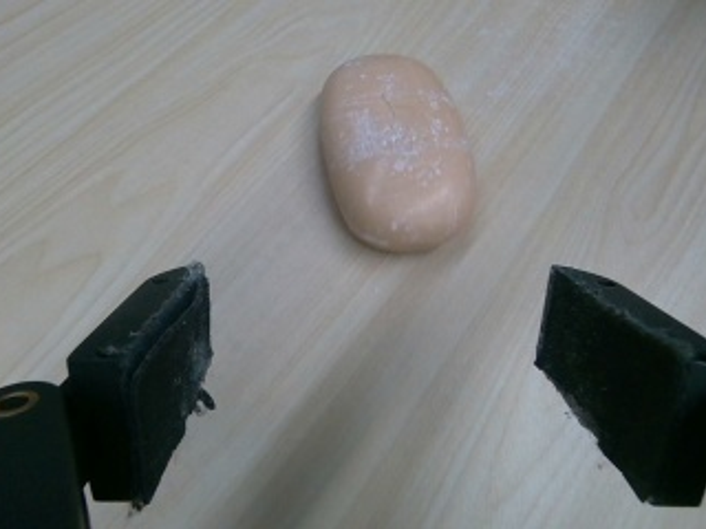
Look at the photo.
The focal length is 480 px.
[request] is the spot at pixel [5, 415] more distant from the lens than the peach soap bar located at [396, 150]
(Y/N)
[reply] N
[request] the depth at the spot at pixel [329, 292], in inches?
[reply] The spot at pixel [329, 292] sits about 7.2 inches away.
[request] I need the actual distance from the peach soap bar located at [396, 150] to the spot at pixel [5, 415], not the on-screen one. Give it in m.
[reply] Estimated: 0.149 meters.
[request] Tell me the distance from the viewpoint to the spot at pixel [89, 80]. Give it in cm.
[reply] The camera is 21.6 centimeters from the spot at pixel [89, 80].
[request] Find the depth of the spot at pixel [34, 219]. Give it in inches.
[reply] Estimated at 7.3 inches.
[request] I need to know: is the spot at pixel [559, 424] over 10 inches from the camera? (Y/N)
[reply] N
